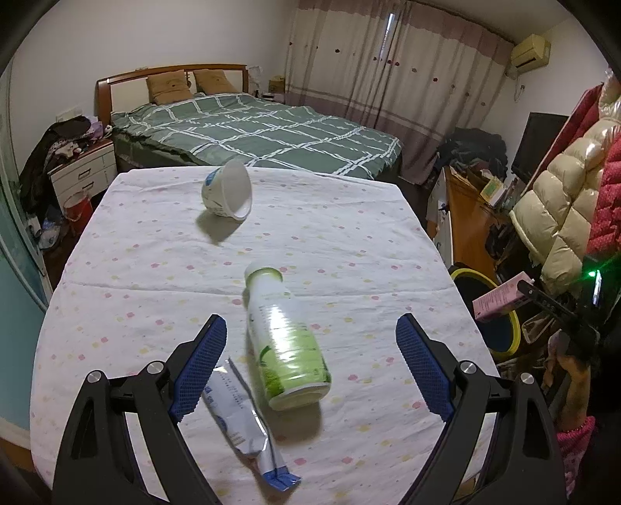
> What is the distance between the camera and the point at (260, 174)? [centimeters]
~44.1 cm.
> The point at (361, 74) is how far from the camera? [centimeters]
~233.6 cm.
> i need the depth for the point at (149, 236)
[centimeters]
~29.0 cm.
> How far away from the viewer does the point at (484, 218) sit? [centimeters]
~112.2 cm.
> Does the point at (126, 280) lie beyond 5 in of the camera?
Yep.
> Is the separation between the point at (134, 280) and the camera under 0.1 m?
Nope.
